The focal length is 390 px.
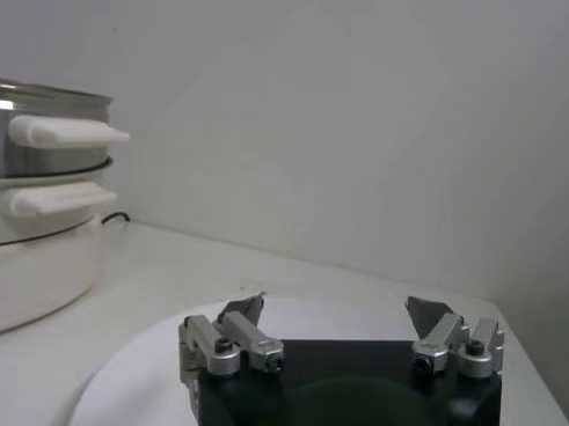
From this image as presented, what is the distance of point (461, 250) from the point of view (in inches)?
22.35

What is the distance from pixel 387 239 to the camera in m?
0.596

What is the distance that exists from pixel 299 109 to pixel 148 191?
308 millimetres

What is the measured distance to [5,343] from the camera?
1.164 ft

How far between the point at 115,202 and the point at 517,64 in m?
0.691

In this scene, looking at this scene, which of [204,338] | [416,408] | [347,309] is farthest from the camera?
[347,309]

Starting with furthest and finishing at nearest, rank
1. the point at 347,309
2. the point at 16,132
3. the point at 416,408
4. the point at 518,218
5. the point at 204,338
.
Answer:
the point at 518,218 → the point at 347,309 → the point at 16,132 → the point at 204,338 → the point at 416,408

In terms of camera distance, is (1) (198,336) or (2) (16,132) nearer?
(1) (198,336)

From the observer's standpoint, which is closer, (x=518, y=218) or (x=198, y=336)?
(x=198, y=336)

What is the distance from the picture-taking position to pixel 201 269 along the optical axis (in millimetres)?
552

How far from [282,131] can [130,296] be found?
32.5cm

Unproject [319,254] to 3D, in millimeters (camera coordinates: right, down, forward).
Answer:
(58, 68, 631)

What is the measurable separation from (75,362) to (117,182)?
1.434 feet

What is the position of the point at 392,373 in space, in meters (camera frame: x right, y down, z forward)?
(0.041, 0.061, 0.143)

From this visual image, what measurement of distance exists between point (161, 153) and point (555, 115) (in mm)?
611

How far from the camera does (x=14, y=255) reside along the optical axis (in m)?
0.352

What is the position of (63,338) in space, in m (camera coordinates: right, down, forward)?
(-0.203, 0.116, 0.370)

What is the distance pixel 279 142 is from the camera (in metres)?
0.617

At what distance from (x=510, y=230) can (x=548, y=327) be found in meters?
0.167

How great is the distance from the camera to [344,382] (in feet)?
0.451

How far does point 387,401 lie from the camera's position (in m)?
0.127

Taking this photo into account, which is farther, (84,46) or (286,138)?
(84,46)

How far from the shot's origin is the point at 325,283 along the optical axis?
0.555 metres
